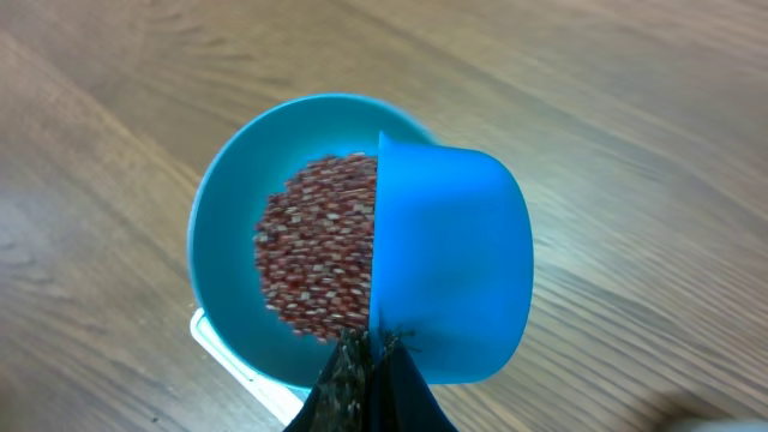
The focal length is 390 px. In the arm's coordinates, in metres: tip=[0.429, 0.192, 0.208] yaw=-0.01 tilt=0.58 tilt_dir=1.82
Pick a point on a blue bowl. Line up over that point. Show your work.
Blue bowl: at (321, 125)
Going straight down, the gripper lands at: (426, 293)
Gap right in the image ≈ -0.064 m
Gap up in the image ≈ 0.112 m
Image right, in the arm's axes = (cos(yaw), sin(yaw)) = (cos(-0.01), sin(-0.01)) = (1.000, -0.010)
Image up, in the arm's axes = (-sin(yaw), cos(yaw)) = (0.010, 1.000)
Move = gap right · image right + gap up · image up = -0.064 · (1.000, -0.010) + 0.112 · (0.010, 1.000) = (-0.063, 0.113) m
Goal = tip + move = (0.429, 0.192) + (-0.063, 0.113) = (0.366, 0.305) m
Length of the move = √((-0.063)² + 0.113²) = 0.129 m
Lined up already (within 0.02 m)? 0.129 ≥ 0.02, so no
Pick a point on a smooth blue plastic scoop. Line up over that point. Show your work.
Smooth blue plastic scoop: at (451, 283)
Going straight down, the gripper lands at: (426, 293)
Gap right in the image ≈ 0.018 m
Gap up in the image ≈ 0.017 m
Image right, in the arm's axes = (cos(yaw), sin(yaw)) = (cos(-0.01), sin(-0.01)) = (1.000, -0.010)
Image up, in the arm's axes = (-sin(yaw), cos(yaw)) = (0.010, 1.000)
Move = gap right · image right + gap up · image up = 0.018 · (1.000, -0.010) + 0.017 · (0.010, 1.000) = (0.018, 0.017) m
Goal = tip + move = (0.429, 0.192) + (0.018, 0.017) = (0.447, 0.209) m
Length of the move = √(0.018² + 0.017²) = 0.025 m
Lined up already (within 0.02 m)? 0.025 ≥ 0.02, so no
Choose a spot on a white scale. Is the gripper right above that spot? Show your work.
White scale: at (283, 400)
Going straight down, the gripper lands at: (426, 293)
Gap right in the image ≈ -0.110 m
Gap up in the image ≈ -0.083 m
Image right, in the arm's axes = (cos(yaw), sin(yaw)) = (cos(-0.01), sin(-0.01)) = (1.000, -0.010)
Image up, in the arm's axes = (-sin(yaw), cos(yaw)) = (0.010, 1.000)
Move = gap right · image right + gap up · image up = -0.110 · (1.000, -0.010) + (-0.083) · (0.010, 1.000) = (-0.111, -0.082) m
Goal = tip + move = (0.429, 0.192) + (-0.111, -0.082) = (0.318, 0.110) m
Length of the move = √((-0.111)² + (-0.082)²) = 0.138 m
Lined up (within 0.02 m)? 0.138 ≥ 0.02, so no
